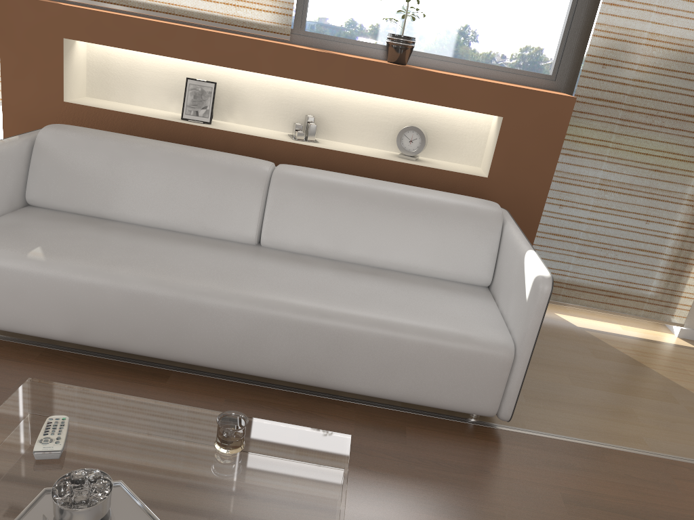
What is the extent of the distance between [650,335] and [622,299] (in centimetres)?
27

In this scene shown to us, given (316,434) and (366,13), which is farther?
(366,13)

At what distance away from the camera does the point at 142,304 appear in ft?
7.10

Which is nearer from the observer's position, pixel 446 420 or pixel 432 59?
pixel 446 420

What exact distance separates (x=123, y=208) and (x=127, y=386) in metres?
0.84

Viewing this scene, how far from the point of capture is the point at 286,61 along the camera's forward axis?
118 inches

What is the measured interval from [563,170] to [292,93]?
1511 mm

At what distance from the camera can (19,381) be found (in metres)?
2.10

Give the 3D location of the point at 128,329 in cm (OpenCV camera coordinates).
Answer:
(-80, 25, 220)

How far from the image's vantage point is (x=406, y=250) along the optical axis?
8.66ft

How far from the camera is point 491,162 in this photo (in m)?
3.10

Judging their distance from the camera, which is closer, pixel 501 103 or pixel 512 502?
pixel 512 502

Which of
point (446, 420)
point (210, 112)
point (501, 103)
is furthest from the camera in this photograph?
point (210, 112)

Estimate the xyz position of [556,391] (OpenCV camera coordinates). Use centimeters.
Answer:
(93, 58, 267)

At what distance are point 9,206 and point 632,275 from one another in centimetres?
315

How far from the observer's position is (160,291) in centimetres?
215

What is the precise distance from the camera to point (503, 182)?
3134 mm

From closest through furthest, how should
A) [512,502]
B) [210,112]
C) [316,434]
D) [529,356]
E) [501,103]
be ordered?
[316,434] → [512,502] → [529,356] → [501,103] → [210,112]

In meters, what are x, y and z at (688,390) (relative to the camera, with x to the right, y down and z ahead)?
(1.64, 0.63, 2.88)

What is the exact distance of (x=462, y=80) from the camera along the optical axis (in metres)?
2.97

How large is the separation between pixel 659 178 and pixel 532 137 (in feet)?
2.42

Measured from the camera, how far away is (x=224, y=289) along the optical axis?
2180 millimetres

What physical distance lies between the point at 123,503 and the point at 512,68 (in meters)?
2.87
